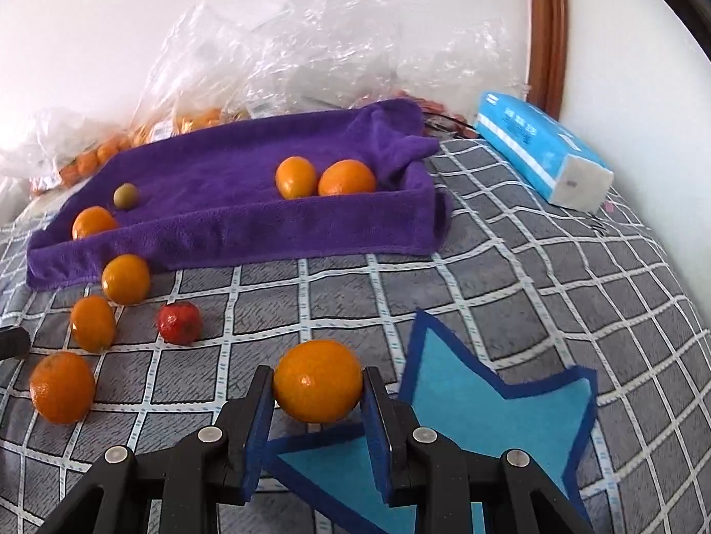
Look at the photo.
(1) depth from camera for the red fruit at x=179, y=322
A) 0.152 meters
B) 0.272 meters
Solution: A
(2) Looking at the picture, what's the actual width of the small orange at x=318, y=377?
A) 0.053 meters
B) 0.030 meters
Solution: B
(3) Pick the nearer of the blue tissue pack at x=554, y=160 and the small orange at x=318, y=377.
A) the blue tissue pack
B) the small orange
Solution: B
